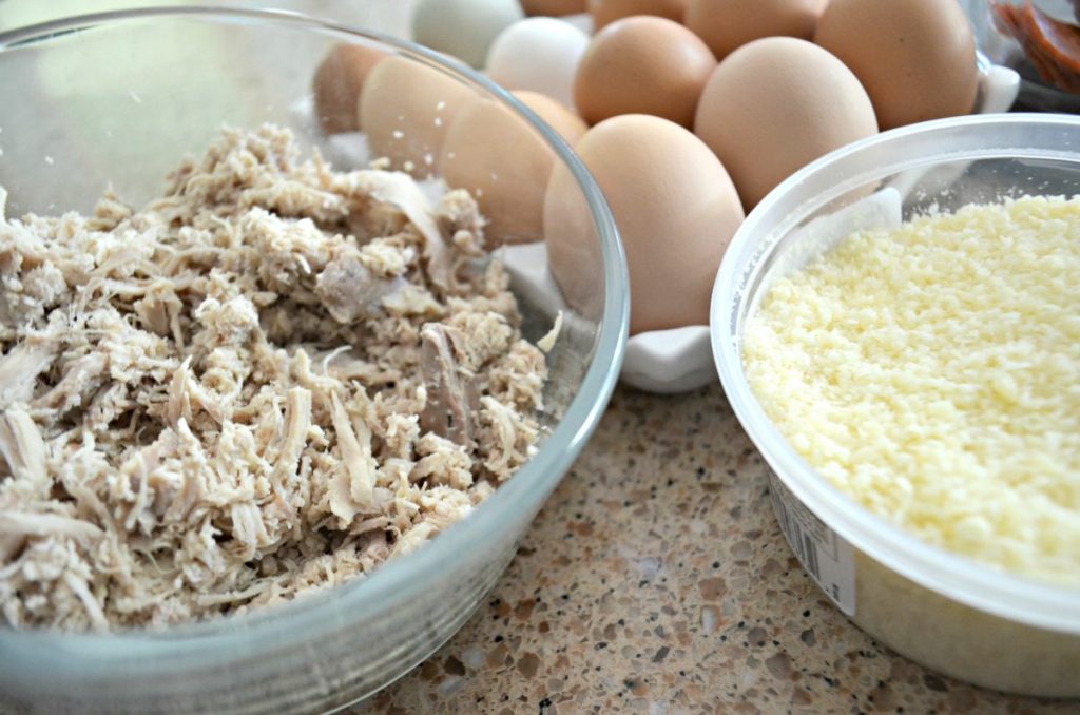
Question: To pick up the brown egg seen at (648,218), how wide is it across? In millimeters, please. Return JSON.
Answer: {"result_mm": 52}

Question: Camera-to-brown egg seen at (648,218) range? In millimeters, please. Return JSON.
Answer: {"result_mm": 378}

